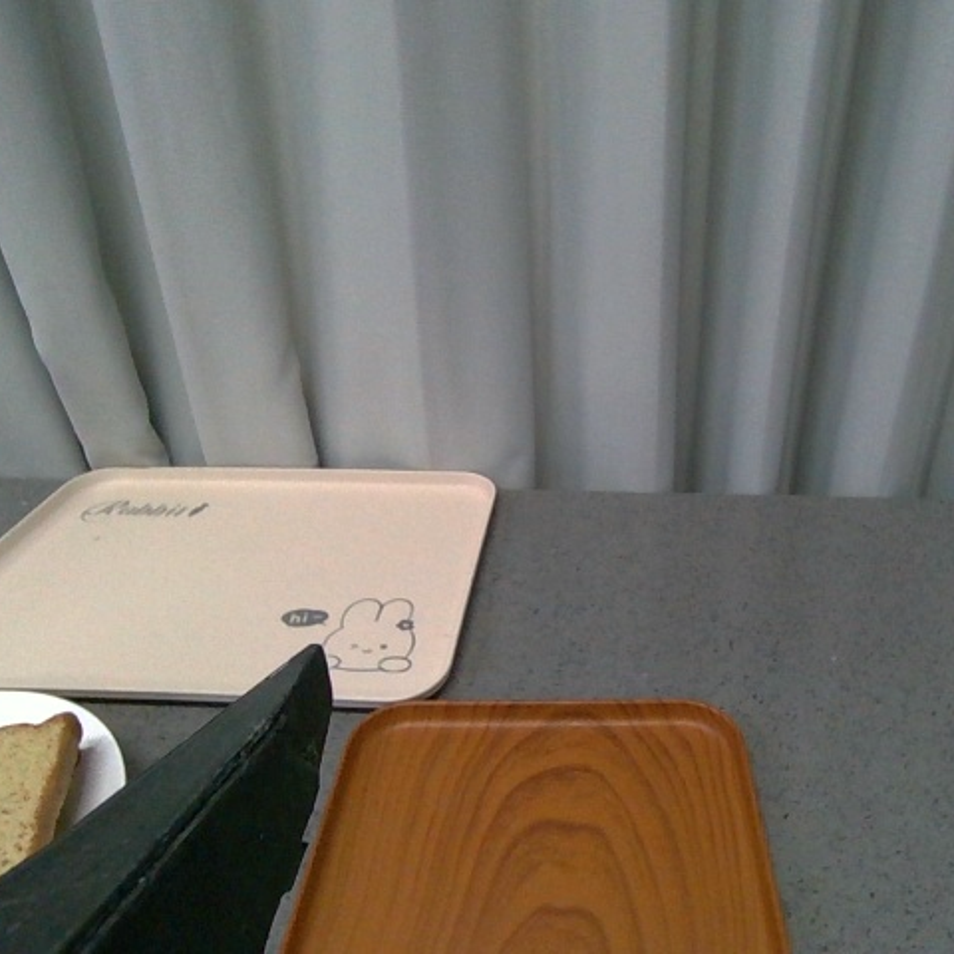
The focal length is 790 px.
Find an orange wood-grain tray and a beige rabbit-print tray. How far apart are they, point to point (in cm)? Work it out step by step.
Orange wood-grain tray: pixel (491, 825), depth ~ 39.7 cm
Beige rabbit-print tray: pixel (161, 581), depth ~ 57.3 cm
Offset across the image ~ 27.8 cm
Depth offset = 57.3 - 39.7 = 17.6 cm
Straight-line distance = sqrt(offset across the image**2 + depth offset**2) = sqrt(27.8**2 + 17.6**2) = 32.9 cm
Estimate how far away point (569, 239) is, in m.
0.588
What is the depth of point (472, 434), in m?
0.656
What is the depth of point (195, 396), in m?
0.630
